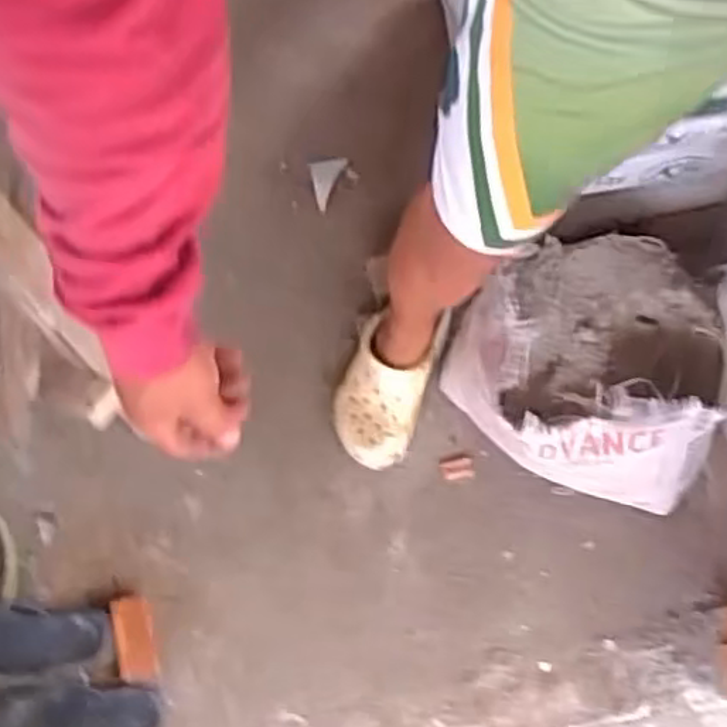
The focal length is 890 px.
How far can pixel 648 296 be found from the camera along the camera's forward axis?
106.8 cm

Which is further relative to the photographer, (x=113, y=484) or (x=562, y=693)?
(x=113, y=484)

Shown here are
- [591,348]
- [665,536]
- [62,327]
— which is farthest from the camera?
[665,536]

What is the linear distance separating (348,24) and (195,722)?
1.103 m

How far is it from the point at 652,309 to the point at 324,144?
58.7cm

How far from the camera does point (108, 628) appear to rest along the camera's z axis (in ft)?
3.737

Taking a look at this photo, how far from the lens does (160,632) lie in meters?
1.136

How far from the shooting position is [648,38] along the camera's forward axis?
1.948ft

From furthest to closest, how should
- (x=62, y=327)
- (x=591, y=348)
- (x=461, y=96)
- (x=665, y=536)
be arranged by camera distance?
(x=665, y=536)
(x=591, y=348)
(x=62, y=327)
(x=461, y=96)

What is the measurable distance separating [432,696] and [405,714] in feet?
0.135

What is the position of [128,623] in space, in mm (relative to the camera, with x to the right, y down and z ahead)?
(-301, 334, 1139)

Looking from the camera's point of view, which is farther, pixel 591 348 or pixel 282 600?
pixel 282 600

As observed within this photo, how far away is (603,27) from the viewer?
0.591 m

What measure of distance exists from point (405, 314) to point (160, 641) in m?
0.520

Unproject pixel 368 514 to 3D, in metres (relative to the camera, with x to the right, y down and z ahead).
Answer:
(0.007, 0.207, 1.205)

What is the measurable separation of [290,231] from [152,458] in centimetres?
39.2

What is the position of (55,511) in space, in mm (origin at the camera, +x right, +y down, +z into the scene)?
(-409, 199, 1208)

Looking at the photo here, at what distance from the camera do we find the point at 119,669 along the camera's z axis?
1.115 m

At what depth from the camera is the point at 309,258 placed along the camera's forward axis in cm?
133.2

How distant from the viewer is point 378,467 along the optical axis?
1211 millimetres

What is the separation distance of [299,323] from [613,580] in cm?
56.9

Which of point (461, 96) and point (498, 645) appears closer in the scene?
point (461, 96)

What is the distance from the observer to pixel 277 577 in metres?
1.172
